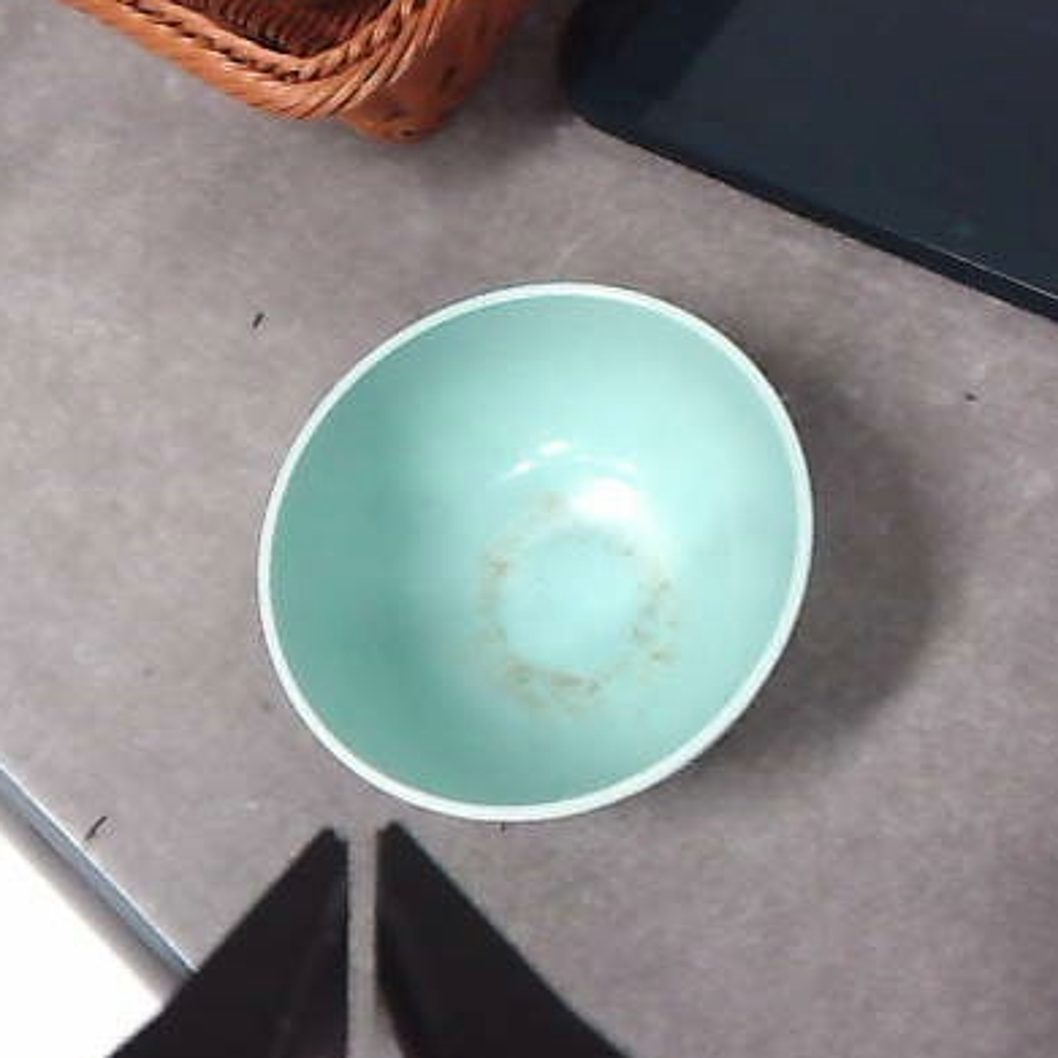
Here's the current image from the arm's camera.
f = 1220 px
> From what you can see on screen, is the wicker basket at (x=383, y=61) up or down from the bowl at (x=535, y=565)?
up
> From this view, does the bowl at (x=535, y=565) appear narrower than 20 centimeters? (Y/N)
Y
